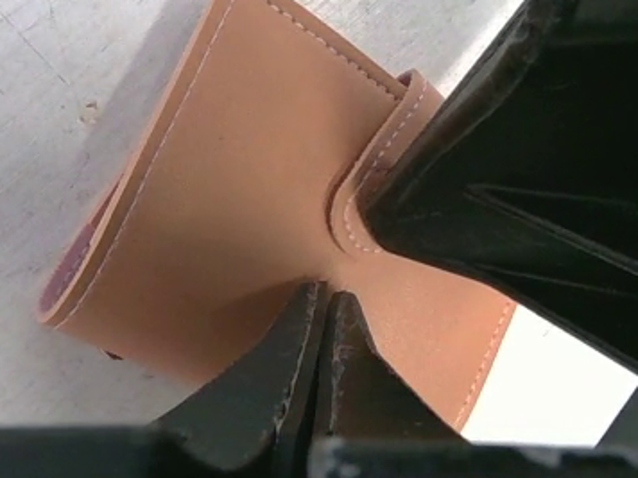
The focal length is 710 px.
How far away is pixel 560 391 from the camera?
0.224 m

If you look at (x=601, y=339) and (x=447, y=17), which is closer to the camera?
(x=601, y=339)

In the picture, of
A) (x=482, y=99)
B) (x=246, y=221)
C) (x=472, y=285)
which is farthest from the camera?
(x=472, y=285)

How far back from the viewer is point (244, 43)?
0.434 ft

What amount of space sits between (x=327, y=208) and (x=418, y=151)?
3.5cm

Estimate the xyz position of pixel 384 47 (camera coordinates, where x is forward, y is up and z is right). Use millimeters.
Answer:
(164, 45, 15)

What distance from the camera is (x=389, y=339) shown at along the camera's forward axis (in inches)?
6.33

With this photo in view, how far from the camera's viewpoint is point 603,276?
4.42 inches

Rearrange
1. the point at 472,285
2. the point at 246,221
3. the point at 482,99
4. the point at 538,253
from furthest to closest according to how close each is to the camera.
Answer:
1. the point at 472,285
2. the point at 246,221
3. the point at 538,253
4. the point at 482,99

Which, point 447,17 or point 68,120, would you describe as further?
point 447,17

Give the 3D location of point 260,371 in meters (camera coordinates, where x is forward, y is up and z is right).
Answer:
(0.098, -0.018, -0.008)

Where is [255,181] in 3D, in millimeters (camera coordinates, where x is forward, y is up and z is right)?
(138, 11, -12)

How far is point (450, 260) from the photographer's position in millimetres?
134

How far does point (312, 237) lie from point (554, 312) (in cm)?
5.2

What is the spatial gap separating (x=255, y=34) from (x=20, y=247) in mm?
59

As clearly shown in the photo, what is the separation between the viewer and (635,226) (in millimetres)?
96

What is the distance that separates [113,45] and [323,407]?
8.4 cm

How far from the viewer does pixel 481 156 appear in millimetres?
106

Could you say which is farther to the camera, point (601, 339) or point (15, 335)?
point (15, 335)

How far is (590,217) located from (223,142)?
0.222 ft

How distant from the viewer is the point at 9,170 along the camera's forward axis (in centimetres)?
12.8

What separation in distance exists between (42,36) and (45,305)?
0.158 feet

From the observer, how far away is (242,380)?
0.311 ft
